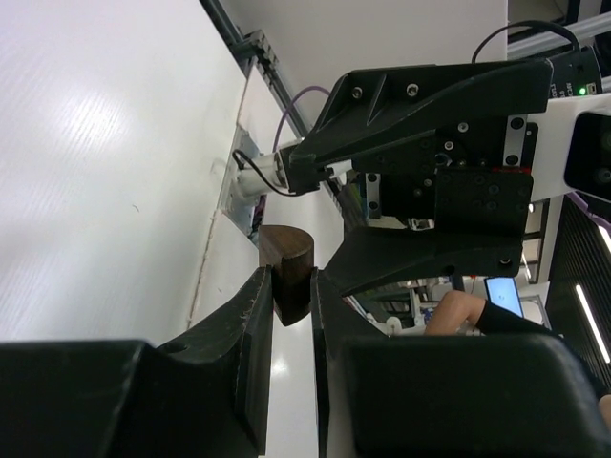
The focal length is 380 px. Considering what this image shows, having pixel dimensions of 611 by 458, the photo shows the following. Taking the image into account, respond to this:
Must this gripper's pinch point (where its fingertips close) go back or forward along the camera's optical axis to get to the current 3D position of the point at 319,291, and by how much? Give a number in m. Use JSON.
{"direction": "back", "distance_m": 0.036}

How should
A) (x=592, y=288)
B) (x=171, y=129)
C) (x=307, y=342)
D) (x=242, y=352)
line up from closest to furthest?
(x=242, y=352)
(x=171, y=129)
(x=307, y=342)
(x=592, y=288)

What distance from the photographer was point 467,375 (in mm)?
32

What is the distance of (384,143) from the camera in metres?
0.168

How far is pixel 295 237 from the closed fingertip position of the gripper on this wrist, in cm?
1.6

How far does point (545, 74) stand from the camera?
16.6cm

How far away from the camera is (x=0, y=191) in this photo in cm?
30.1

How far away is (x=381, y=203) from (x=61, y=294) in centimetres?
29.1

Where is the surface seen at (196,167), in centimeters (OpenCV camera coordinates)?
(-16.8, -9.2, 55.6)

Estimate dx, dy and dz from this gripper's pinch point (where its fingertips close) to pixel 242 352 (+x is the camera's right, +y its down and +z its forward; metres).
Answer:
(-0.006, 0.005, -0.077)

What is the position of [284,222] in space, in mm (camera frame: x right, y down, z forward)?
(-54, -14, 805)

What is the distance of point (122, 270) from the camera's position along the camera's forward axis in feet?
1.305

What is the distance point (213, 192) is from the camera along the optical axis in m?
0.588

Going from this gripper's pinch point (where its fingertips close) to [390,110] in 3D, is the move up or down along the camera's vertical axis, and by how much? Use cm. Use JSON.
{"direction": "up", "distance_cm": 8.0}

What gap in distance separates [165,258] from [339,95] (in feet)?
1.123

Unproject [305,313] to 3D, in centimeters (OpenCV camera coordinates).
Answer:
(-0.1, 3.4, 15.0)

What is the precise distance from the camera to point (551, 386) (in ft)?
0.102

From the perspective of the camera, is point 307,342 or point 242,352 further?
point 307,342

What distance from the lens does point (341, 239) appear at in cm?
119.9

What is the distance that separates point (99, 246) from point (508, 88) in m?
0.377

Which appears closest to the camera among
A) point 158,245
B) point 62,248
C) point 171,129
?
point 62,248

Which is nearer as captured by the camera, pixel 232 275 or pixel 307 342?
pixel 232 275

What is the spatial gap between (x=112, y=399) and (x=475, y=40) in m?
1.072

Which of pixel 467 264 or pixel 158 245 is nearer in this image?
pixel 467 264

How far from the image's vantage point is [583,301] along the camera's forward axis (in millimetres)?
2918

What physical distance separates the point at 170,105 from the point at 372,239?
0.420m

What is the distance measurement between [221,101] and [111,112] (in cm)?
26.8
